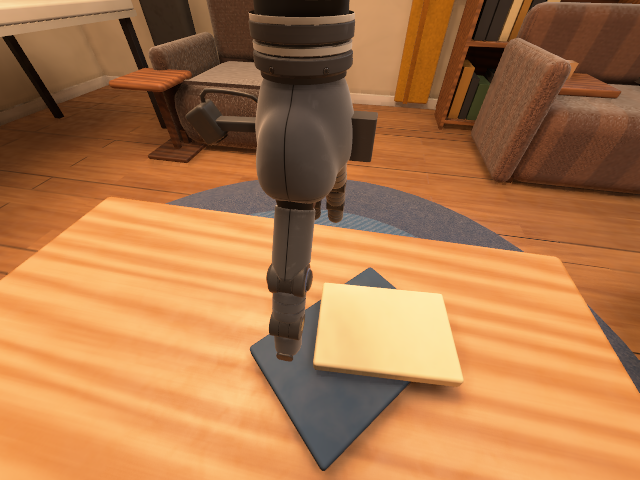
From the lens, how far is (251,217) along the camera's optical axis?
2.149 ft

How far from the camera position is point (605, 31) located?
4.956 feet

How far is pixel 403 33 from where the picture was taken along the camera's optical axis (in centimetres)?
220.4

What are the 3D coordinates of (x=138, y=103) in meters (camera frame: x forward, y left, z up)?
(2.530, 1.698, 1.277)

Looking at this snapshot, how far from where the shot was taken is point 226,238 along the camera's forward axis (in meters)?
0.602

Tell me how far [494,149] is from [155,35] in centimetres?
262.8

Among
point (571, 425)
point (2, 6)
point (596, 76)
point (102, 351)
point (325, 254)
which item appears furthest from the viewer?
point (596, 76)

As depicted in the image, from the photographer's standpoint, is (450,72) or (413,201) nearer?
(413,201)

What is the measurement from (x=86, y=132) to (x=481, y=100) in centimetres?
298.8

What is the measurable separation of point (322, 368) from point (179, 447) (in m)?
0.199

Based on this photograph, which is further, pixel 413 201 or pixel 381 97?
pixel 381 97

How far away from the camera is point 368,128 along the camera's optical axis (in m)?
0.181

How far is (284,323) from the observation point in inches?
8.28

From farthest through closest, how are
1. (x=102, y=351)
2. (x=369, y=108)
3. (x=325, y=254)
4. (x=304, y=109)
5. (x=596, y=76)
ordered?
(x=369, y=108)
(x=596, y=76)
(x=325, y=254)
(x=102, y=351)
(x=304, y=109)

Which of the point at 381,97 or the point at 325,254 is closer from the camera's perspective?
the point at 325,254

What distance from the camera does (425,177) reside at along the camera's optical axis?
5.398 feet

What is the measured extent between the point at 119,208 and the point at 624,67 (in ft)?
8.696

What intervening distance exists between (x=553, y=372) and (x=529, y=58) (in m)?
1.646

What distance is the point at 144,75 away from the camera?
1521 mm

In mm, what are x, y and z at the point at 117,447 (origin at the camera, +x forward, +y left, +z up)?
(335, 251, -257)

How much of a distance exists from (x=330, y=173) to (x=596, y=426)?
494mm

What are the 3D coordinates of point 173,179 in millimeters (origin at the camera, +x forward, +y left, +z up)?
(1600, 867, 358)

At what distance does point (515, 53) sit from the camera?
59.81 inches
